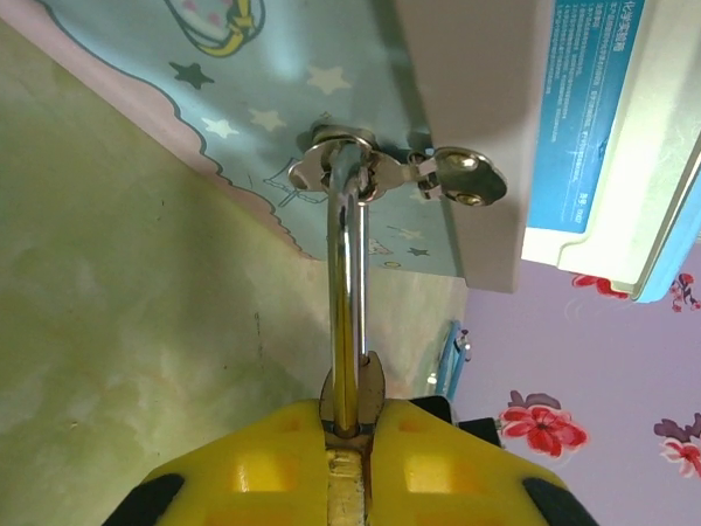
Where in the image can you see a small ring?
(368, 178)

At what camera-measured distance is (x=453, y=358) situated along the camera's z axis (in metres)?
0.567

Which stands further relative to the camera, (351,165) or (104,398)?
(104,398)

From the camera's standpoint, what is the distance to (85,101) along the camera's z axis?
3.15 inches

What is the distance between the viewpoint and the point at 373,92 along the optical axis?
6.1 centimetres

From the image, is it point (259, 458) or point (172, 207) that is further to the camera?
point (172, 207)

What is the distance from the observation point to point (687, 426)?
2.094 feet

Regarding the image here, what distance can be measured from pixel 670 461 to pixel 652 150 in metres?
0.538

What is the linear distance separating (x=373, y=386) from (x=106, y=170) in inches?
2.55

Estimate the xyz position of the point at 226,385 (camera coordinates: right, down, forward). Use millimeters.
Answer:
(-36, 35, 133)

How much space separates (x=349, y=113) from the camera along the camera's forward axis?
6.8 cm

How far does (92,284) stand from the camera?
0.086 m

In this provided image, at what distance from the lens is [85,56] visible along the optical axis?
73 millimetres

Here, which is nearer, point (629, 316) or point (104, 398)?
point (104, 398)

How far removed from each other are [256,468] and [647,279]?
37.0 cm

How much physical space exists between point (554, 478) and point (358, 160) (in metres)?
0.054

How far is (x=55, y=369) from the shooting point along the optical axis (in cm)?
8.1

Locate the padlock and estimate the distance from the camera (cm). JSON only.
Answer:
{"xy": [345, 304], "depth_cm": 7.5}

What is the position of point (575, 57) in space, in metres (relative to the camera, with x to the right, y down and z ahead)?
(0.129, -0.118, 0.262)
